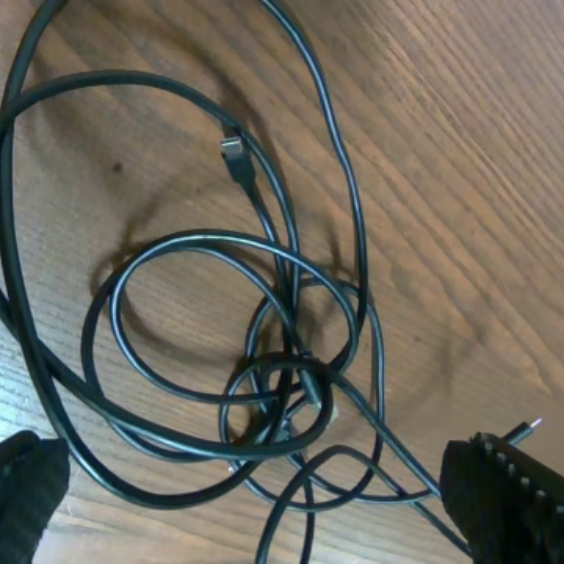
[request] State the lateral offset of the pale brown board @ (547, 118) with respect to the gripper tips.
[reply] right 6.8 inches
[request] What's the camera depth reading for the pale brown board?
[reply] 11.9 inches
